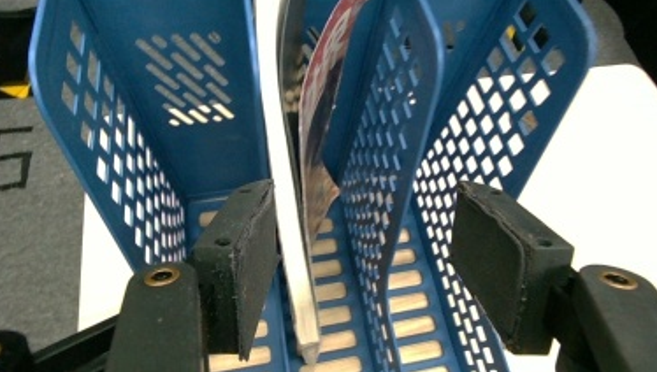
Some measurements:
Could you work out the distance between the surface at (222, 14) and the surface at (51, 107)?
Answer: The segment joining the surface at (222, 14) and the surface at (51, 107) has a length of 109 mm.
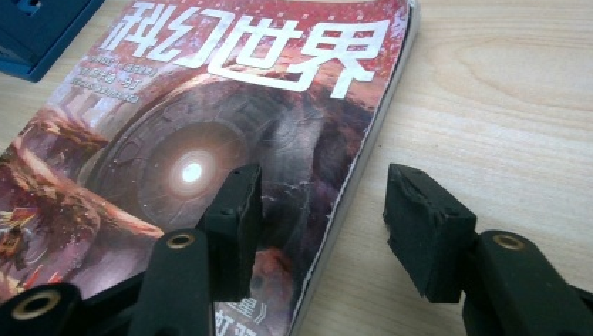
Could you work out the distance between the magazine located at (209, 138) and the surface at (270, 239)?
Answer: The segment joining the magazine located at (209, 138) and the surface at (270, 239) has a length of 54 mm.
